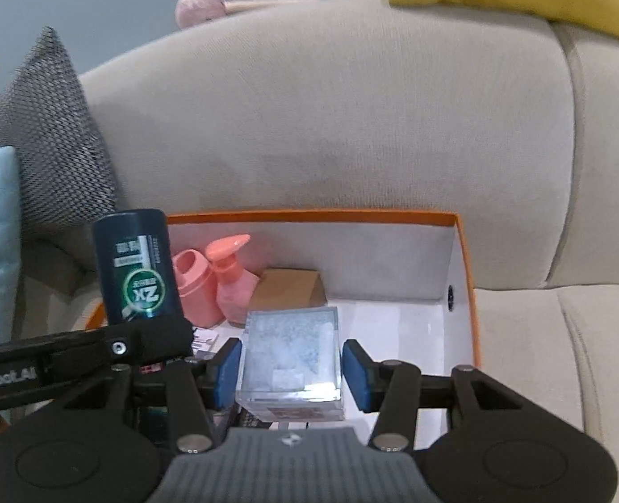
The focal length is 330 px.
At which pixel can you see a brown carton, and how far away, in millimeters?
(290, 288), 295 millimeters

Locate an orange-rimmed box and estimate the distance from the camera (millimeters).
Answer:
(467,279), 206 millimeters

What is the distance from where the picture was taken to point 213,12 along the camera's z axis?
0.35 m

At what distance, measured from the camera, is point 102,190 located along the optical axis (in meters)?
0.32

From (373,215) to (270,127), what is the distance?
132 millimetres

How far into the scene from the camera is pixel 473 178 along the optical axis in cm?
28.1

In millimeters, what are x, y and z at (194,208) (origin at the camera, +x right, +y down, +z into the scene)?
(-126, -48, 346)

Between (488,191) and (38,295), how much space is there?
632mm

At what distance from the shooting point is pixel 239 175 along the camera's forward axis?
0.32 m

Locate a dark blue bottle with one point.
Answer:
(136, 270)

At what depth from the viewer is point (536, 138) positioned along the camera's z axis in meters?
0.25

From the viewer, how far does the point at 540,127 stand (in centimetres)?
24.5

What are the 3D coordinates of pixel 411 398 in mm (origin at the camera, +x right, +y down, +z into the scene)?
(26, 36, 75)

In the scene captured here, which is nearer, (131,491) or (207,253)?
(131,491)

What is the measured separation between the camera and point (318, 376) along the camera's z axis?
0.379 ft

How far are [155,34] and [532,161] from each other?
53.1 centimetres

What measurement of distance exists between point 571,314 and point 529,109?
22.1 cm

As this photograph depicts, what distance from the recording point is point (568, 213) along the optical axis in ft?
0.91

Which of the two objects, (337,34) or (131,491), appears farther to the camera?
(337,34)

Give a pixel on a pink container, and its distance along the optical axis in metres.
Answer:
(194, 288), 0.293 metres

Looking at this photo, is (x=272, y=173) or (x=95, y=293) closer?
(x=272, y=173)

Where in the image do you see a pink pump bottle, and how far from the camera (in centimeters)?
(235,279), 28.7 centimeters

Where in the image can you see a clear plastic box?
(293, 359)
